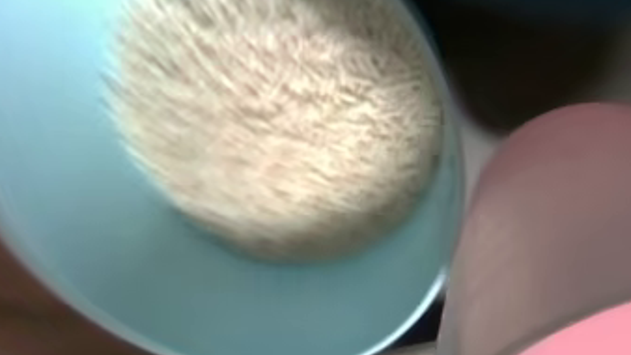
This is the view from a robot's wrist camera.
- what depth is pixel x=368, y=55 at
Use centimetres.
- 16.8 centimetres
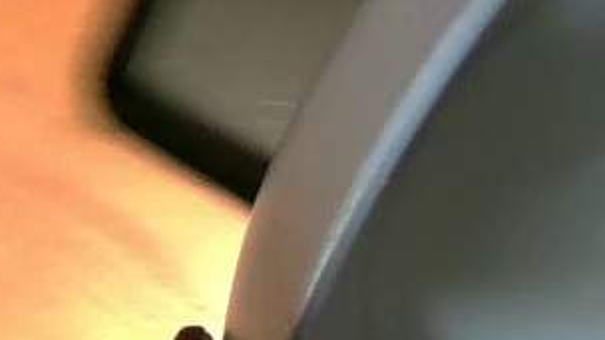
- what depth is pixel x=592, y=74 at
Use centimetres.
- 12.1 centimetres
